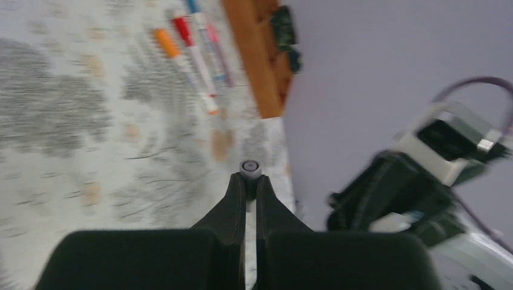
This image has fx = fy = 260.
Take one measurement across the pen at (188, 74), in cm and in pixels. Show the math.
Actual size ≈ 12.3 cm
Edge pixels: (156, 29), (216, 112)
Size in the image = √((216 − 156)² + (112 − 29)²) = 102 px
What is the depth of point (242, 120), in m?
0.46
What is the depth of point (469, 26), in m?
0.61
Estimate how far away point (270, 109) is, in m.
0.53
